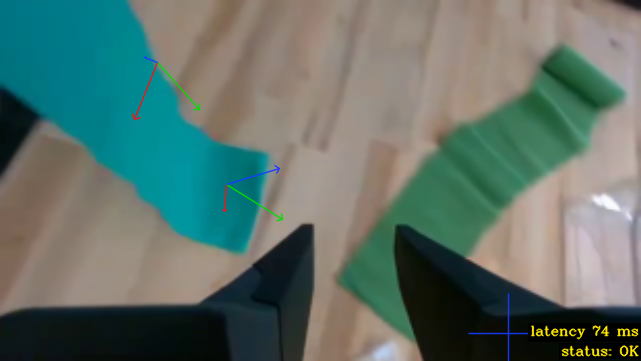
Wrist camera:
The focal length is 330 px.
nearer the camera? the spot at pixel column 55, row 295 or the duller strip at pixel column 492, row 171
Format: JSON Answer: {"estimate": "spot at pixel column 55, row 295"}
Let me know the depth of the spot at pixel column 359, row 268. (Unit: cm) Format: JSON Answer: {"estimate_cm": 31.7}
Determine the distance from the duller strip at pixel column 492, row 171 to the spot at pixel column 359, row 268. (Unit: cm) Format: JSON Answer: {"estimate_cm": 18.9}
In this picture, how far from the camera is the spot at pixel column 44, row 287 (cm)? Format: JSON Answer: {"estimate_cm": 27.0}
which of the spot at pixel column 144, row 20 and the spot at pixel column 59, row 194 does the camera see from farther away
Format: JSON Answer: {"estimate": "spot at pixel column 144, row 20"}
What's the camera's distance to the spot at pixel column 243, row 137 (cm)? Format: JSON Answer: {"estimate_cm": 33.6}
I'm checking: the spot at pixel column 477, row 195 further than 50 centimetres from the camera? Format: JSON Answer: {"estimate": false}
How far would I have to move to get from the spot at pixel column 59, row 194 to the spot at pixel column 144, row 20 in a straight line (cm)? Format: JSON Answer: {"estimate_cm": 20.2}
